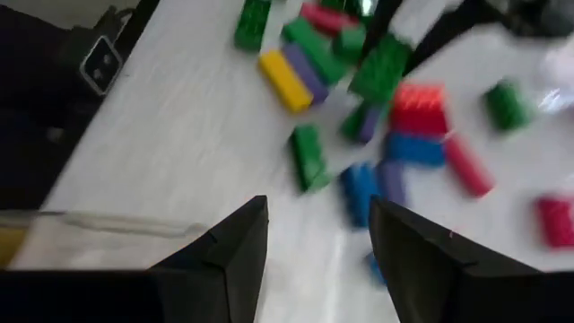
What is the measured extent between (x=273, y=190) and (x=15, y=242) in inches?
8.76

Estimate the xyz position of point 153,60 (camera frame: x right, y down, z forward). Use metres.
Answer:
(-0.147, -0.112, 0.319)

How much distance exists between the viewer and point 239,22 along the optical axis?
13.07 inches

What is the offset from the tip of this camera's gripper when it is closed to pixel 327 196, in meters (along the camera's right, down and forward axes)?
(0.032, 0.019, 0.201)

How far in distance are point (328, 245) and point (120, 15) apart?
32.4 centimetres

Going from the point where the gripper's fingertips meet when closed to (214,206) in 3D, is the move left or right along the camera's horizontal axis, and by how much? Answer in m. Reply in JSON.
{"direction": "left", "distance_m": 0.081}

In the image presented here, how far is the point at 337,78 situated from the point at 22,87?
57.3 cm

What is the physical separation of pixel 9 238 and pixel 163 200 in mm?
122

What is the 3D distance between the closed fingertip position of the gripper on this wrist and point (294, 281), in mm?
192

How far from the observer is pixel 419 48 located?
0.246 metres

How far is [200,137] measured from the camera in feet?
0.989

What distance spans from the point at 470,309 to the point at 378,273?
24.9 centimetres

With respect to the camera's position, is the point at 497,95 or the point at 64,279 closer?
the point at 64,279

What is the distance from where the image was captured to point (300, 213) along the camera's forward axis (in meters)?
0.298

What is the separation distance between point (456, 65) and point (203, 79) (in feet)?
1.160

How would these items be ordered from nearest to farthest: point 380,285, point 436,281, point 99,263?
point 436,281 < point 99,263 < point 380,285

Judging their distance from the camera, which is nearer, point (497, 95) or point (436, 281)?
point (436, 281)

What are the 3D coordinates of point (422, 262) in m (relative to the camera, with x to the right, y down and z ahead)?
(0.033, 0.024, 0.070)

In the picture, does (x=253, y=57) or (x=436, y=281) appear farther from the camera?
(x=253, y=57)

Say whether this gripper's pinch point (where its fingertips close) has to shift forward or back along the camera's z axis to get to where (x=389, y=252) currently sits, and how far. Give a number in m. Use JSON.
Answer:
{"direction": "back", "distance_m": 0.023}

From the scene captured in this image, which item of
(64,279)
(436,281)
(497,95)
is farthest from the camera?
(497,95)

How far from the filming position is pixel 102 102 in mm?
291

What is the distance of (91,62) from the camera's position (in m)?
0.255

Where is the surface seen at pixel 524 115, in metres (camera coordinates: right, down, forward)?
(0.300, -0.059, 0.364)

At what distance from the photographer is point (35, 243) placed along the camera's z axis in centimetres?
24.2

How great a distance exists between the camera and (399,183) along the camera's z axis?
1.034ft

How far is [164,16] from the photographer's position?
340 mm
